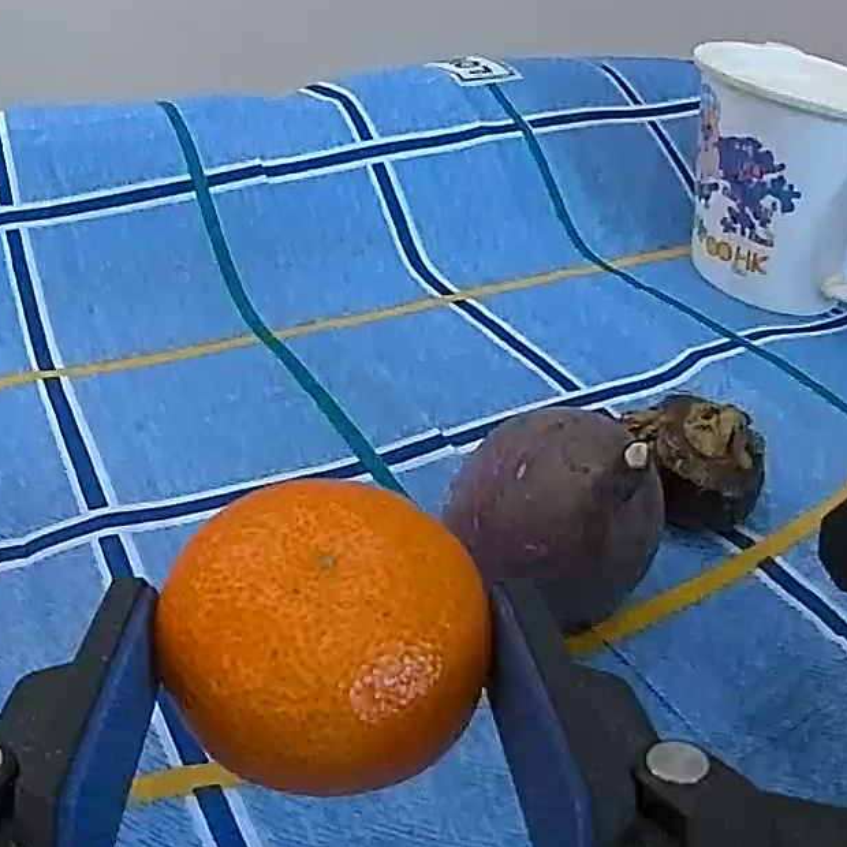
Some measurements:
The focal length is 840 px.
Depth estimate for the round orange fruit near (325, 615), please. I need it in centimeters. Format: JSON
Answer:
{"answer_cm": 10.0}
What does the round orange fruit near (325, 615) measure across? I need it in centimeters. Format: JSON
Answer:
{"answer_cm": 4.4}
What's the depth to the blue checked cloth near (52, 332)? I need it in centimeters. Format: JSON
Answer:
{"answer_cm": 29.5}
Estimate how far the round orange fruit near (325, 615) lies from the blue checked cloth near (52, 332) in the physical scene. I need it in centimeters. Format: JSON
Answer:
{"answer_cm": 22.3}
